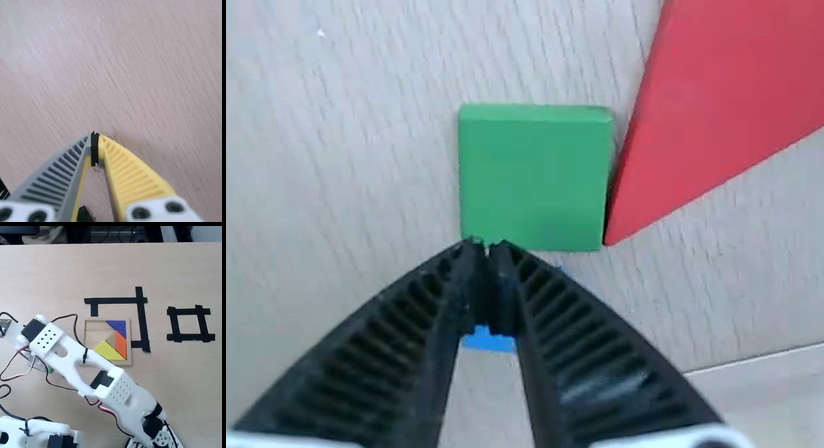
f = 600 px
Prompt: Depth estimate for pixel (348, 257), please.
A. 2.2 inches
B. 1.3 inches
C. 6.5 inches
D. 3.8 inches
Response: C

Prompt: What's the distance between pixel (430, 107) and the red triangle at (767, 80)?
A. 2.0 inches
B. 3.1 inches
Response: B

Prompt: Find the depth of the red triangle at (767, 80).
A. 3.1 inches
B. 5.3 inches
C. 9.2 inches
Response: B

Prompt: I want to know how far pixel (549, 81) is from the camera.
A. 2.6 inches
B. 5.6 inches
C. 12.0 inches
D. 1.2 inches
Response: B

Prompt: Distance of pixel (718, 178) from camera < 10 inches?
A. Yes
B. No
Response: A

